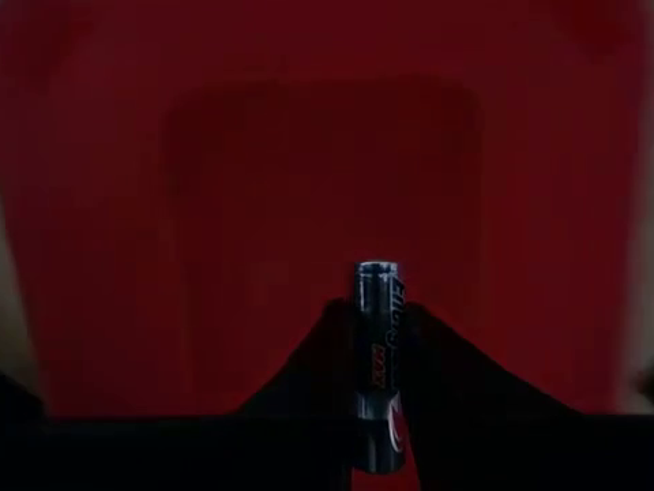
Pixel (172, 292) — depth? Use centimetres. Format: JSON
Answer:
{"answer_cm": 15.3}
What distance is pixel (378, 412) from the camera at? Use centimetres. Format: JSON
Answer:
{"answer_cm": 9.8}
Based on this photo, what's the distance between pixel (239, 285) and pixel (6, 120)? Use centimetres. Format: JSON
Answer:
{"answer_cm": 9.0}
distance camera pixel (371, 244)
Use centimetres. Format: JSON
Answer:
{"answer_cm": 15.0}
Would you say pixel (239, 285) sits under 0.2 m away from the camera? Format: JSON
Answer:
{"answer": true}
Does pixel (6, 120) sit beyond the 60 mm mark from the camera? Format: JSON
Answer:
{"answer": true}
